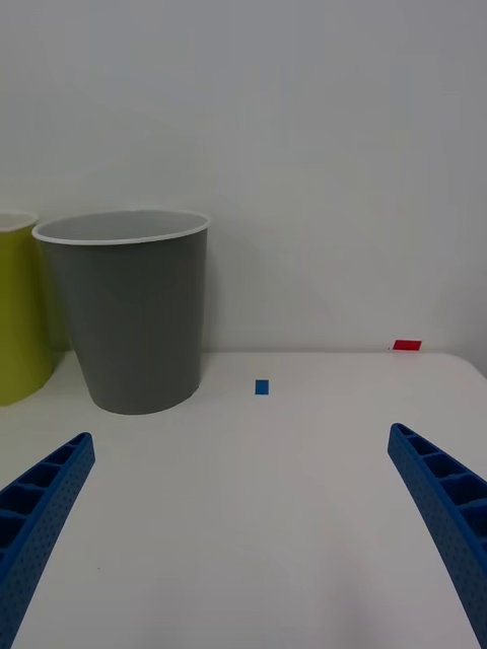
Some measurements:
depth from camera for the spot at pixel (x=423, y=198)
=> The spot at pixel (x=423, y=198) sits about 55.8 centimeters away.
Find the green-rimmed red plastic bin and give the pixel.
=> The camera can't see the green-rimmed red plastic bin from here.
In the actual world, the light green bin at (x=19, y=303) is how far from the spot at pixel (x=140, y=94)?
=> My estimate is 31.0 centimeters.
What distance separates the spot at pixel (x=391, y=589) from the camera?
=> Close to 31.1 centimeters.
